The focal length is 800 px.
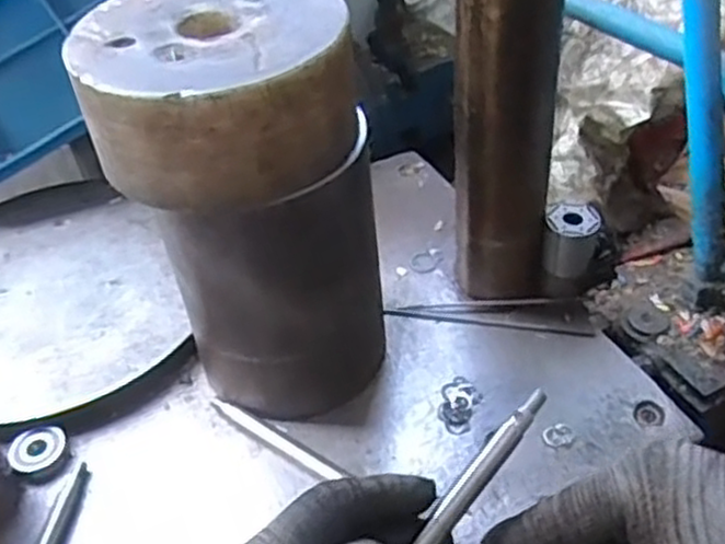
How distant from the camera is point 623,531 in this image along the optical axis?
0.333m

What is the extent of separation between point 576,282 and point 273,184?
270 millimetres

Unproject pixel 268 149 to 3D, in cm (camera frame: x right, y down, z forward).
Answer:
(-4.6, -6.1, 39.9)

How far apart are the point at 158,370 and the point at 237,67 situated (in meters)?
0.275

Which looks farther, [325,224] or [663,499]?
[325,224]

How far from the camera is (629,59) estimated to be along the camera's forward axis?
75.8 centimetres

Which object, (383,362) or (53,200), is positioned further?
(53,200)

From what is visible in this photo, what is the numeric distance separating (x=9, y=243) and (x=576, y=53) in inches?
22.05

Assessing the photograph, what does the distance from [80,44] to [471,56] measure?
0.222m

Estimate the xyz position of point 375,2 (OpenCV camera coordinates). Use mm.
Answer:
(14, -307, 909)

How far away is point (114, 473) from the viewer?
526 millimetres

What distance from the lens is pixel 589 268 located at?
1.895 ft

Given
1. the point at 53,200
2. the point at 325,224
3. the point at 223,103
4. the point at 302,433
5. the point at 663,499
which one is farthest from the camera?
the point at 53,200

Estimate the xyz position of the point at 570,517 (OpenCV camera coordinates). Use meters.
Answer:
(0.088, 0.104, 0.341)

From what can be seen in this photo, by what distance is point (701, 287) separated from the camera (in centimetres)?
67.7

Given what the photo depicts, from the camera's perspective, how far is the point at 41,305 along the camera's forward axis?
613mm

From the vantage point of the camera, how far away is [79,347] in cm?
58.3

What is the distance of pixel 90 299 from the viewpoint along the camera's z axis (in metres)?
0.617

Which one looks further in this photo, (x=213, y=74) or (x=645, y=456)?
(x=213, y=74)

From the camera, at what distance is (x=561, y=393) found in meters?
0.540

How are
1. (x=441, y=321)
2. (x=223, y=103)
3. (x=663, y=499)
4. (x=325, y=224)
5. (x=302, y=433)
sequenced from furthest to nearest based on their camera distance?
1. (x=441, y=321)
2. (x=302, y=433)
3. (x=325, y=224)
4. (x=223, y=103)
5. (x=663, y=499)

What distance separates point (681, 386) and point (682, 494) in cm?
35.1

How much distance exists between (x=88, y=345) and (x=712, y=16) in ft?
1.640
